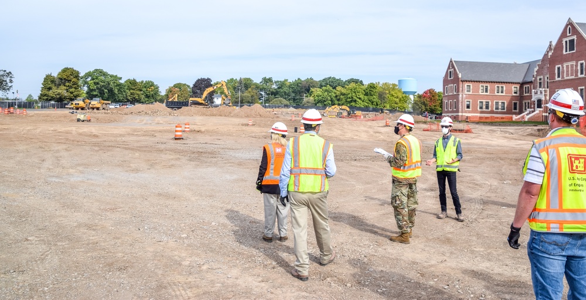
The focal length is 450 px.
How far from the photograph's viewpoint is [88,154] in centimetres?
1928

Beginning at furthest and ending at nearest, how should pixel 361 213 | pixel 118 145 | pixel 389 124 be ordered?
pixel 389 124
pixel 118 145
pixel 361 213

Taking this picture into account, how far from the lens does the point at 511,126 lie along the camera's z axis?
47531mm

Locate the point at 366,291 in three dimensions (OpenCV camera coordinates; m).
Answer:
(0.87, 1.68, 5.39)

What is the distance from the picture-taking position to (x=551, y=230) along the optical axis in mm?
3336

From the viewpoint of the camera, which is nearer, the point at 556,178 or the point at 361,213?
the point at 556,178

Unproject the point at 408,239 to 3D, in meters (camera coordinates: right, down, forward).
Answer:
(1.92, 1.49, 7.54)

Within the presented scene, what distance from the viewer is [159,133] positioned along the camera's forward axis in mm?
31844

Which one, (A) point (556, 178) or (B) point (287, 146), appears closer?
(A) point (556, 178)

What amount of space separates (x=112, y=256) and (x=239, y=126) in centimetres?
3446

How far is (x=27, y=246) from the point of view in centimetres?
689

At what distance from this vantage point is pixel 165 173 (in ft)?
48.8

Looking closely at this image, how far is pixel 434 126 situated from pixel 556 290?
156 feet

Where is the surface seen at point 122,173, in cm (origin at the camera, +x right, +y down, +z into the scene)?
(-546, 75, 1459)

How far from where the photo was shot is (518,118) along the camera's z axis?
214 feet

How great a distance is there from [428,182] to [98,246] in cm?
1018

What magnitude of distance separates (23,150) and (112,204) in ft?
42.5

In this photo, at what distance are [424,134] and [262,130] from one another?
13238mm

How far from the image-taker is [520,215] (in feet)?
11.2

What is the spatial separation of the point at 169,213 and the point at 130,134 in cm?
2355

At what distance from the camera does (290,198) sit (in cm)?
589

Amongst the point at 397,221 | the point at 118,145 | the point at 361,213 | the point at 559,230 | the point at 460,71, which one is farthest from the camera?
the point at 460,71

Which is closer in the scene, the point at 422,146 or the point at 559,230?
the point at 559,230
